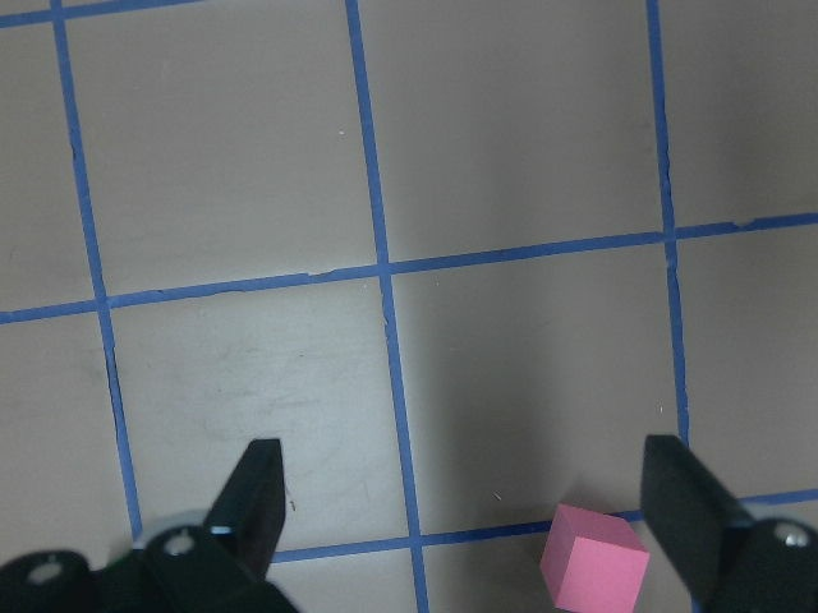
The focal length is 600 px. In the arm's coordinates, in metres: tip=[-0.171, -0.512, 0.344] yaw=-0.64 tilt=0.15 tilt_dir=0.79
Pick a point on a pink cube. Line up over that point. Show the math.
Pink cube: at (594, 556)
Going straight down, the gripper lands at: (435, 325)
Offset right in the picture ≈ 0.117 m
Offset up in the picture ≈ -0.172 m
Picture right, in the arm's axes = (cos(yaw), sin(yaw)) = (cos(-0.64), sin(-0.64)) = (0.802, -0.597)
Picture up, in the arm's axes = (-sin(yaw), cos(yaw)) = (0.597, 0.802)
Move = offset right · picture right + offset up · picture up = 0.117 · (0.802, -0.597) + (-0.172) · (0.597, 0.802) = (-0.009, -0.208) m
Goal = tip + move = (-0.171, -0.512) + (-0.009, -0.208) = (-0.180, -0.720) m
Length of the move = √((-0.009)² + (-0.208)²) = 0.208 m
Lined up before the move (within 0.02 m)? 0.208 ≥ 0.02, so no
